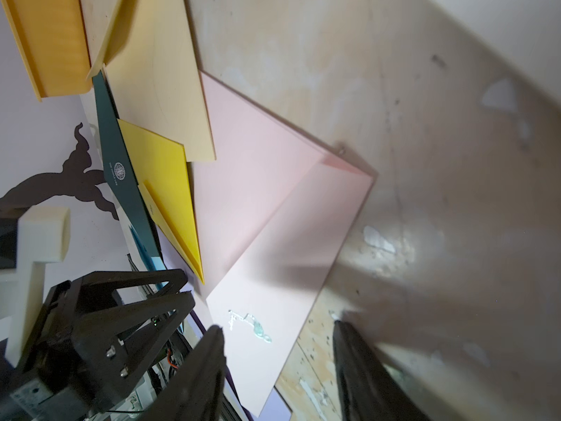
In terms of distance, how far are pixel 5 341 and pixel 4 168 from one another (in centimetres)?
51.5

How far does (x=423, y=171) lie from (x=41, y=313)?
0.862 feet

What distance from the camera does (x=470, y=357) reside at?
6.5 cm

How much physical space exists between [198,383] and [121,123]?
0.940 feet

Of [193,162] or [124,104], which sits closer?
[193,162]

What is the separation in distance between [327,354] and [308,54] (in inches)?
4.55

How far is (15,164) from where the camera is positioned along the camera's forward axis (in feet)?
1.603

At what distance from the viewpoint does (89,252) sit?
607mm

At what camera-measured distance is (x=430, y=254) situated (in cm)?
6.5

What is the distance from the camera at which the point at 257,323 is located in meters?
0.158

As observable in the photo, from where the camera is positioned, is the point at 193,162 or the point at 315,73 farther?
the point at 193,162

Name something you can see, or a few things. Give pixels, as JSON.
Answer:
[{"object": "tiny green light", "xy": [155, 321]}]

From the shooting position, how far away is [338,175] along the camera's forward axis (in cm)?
7.9

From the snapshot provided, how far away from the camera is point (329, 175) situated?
8.1 centimetres

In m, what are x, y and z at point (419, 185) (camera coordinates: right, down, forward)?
(0.036, -0.006, 0.062)

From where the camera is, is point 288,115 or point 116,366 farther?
point 116,366

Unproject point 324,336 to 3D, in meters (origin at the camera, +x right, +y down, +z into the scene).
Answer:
(0.020, 0.054, 0.109)

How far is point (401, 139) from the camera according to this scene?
61 millimetres
